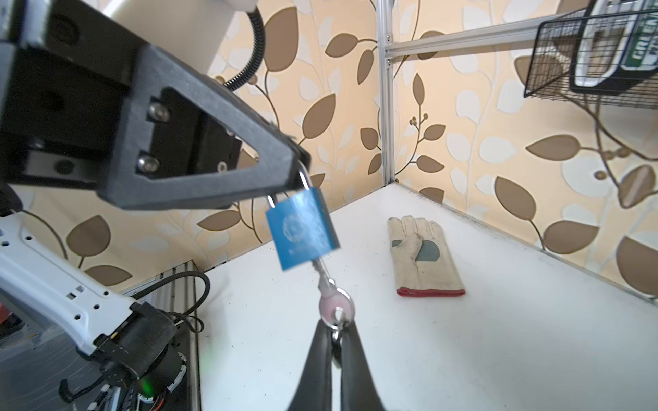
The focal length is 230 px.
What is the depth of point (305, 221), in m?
0.085
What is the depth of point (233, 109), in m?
0.092
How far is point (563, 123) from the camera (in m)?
0.442
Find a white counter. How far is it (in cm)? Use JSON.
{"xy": [499, 338], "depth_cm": 38.4}
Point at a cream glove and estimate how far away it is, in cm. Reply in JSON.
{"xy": [423, 256], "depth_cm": 54.3}
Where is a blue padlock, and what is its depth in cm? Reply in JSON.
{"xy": [302, 228], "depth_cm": 8.5}
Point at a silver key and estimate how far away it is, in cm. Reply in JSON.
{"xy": [325, 279], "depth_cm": 9.2}
